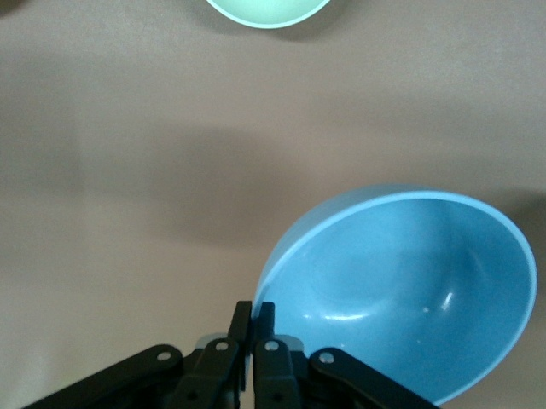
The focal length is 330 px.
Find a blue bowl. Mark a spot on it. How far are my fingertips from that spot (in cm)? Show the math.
Where the fingertips would meet: at (254, 333), depth ≈ 16.4 cm
Blue bowl: at (412, 279), depth ≈ 19.5 cm
Ahead = object depth - fingertip depth = 19.5 - 16.4 = 3.1 cm
Right of the fingertips ≈ 9.1 cm
Down from the fingertips ≈ -2.0 cm
Total distance = √(ahead² + right² + down²) = √(3.1² + 9.1² + (-2.0)²) = 9.8 cm
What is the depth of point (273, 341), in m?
0.121
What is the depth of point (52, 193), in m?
0.384
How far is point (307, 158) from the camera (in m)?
0.355
